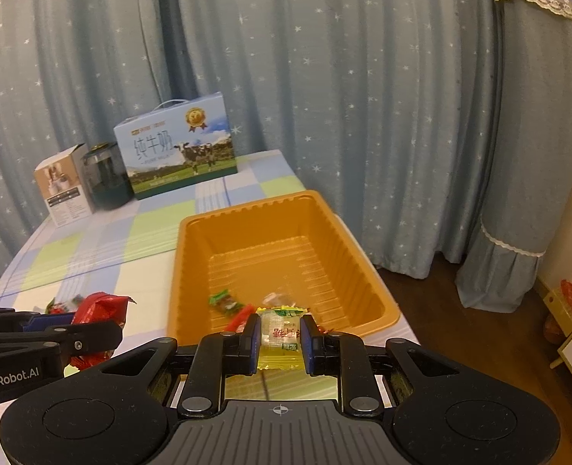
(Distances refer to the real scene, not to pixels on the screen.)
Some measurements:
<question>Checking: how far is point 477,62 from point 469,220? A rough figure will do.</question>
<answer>About 30 inches.</answer>
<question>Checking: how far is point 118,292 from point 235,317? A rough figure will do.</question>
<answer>About 9 inches.</answer>
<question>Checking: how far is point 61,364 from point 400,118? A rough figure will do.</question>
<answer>About 45 inches.</answer>
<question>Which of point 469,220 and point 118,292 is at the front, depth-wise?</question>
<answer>Point 118,292.</answer>
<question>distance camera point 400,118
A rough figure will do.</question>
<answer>About 38 inches.</answer>
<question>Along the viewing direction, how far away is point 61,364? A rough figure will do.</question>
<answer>About 3 inches.</answer>
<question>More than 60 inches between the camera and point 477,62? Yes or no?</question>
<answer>No.</answer>
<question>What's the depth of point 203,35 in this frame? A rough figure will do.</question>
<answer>About 26 inches.</answer>
